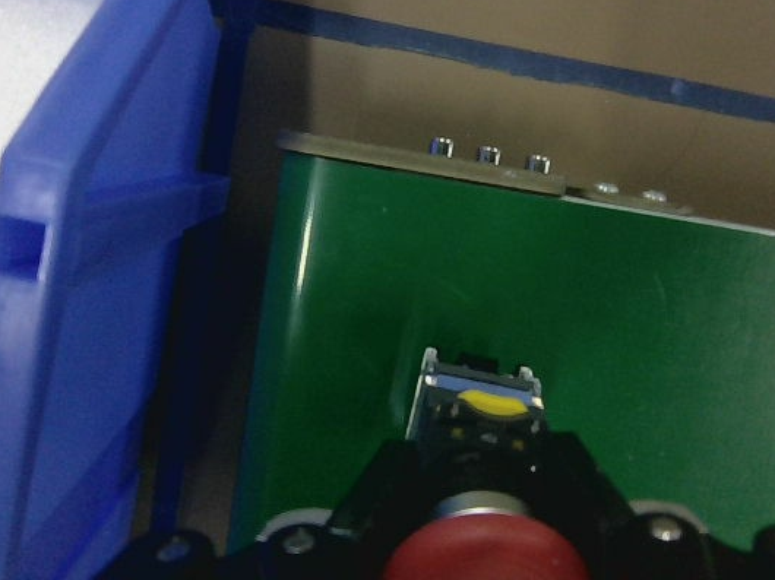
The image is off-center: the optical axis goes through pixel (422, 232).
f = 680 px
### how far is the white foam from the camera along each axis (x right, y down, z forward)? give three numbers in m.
(-0.128, -0.065, 0.214)

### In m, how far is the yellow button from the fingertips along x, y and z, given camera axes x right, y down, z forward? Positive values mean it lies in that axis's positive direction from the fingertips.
(0.005, -0.017, -0.003)

